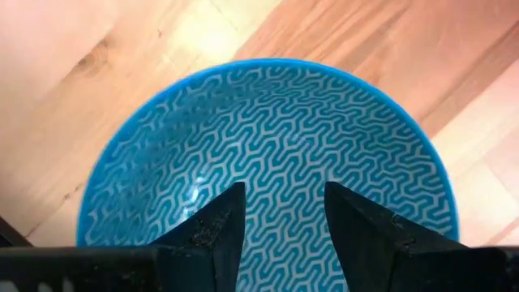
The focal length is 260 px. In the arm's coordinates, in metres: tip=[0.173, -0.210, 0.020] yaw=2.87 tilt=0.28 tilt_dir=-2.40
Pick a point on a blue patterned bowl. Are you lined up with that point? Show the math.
Blue patterned bowl: at (268, 154)
Where the gripper would land: (270, 176)
Offset right in the image ≈ -0.001 m
Offset up in the image ≈ 0.012 m
Image right, in the arm's axes = (cos(yaw), sin(yaw)) = (cos(2.87), sin(2.87)) = (-0.963, 0.268)
Image up, in the arm's axes = (-sin(yaw), cos(yaw)) = (-0.268, -0.963)
Move = offset right × image right + offset up × image up = -0.001 × (-0.963, 0.268) + 0.012 × (-0.268, -0.963) = (-0.002, -0.012) m
New position = tip + move = (0.173, -0.210) + (-0.002, -0.012) = (0.171, -0.222) m
Distance to move = √((-0.002)² + (-0.012)²) = 0.012 m
Lined up (within 0.02 m)? 0.012 < 0.02, so yes
